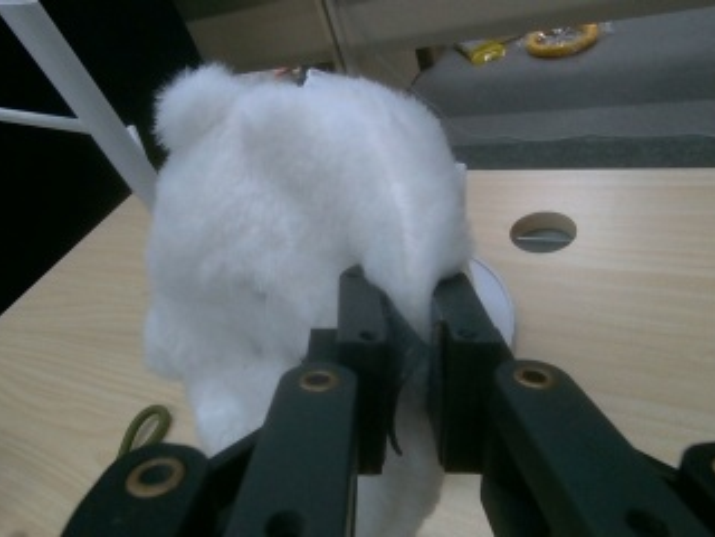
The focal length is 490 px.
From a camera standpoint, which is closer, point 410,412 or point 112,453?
point 410,412

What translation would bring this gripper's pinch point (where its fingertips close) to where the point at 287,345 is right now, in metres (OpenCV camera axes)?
(-0.027, 0.014, 0.015)

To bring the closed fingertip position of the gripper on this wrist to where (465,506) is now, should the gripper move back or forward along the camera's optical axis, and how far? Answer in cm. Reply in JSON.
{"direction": "forward", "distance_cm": 14.4}

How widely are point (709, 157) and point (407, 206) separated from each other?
1.573 m

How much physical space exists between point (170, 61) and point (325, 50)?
2.570 feet

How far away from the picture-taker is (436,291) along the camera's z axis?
0.300 ft

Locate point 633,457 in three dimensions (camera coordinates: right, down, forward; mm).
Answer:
(31, 21, 54)

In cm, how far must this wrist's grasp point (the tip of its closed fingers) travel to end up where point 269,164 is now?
4.2

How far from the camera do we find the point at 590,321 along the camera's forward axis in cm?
31.6

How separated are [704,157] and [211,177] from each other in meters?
1.575

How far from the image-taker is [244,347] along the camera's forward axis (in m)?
0.147

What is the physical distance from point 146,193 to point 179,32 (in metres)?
0.984

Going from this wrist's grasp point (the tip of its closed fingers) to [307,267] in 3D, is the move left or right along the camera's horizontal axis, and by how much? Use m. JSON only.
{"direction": "left", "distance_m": 0.020}

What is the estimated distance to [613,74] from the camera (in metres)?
1.746

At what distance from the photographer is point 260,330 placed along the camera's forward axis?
0.137m

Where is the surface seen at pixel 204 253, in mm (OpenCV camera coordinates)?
(-42, -4, 133)

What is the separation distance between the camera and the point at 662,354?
0.934 feet

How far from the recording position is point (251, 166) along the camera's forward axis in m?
0.118

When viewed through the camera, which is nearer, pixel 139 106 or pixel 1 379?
pixel 1 379

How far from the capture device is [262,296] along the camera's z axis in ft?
0.414

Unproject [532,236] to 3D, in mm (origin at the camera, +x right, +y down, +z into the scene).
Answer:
(145, -27, 402)

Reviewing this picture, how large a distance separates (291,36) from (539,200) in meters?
1.632

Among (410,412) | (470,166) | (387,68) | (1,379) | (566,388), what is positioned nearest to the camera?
(566,388)

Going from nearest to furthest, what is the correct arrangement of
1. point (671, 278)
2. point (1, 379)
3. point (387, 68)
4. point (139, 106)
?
point (671, 278)
point (1, 379)
point (139, 106)
point (387, 68)

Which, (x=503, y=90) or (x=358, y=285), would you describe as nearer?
(x=358, y=285)

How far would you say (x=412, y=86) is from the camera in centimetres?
218.0
